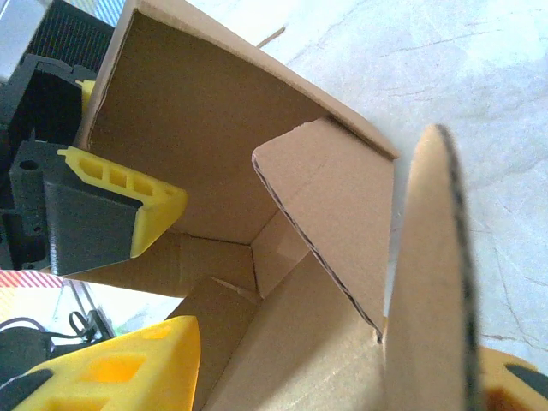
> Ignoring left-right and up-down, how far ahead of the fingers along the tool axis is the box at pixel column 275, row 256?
14.9 cm.
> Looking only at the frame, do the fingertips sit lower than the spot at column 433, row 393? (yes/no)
No.
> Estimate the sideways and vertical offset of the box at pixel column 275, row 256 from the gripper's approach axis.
Right: 0.2 cm; down: 7.7 cm.
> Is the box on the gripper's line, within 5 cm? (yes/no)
No.
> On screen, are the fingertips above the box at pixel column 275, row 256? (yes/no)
No.
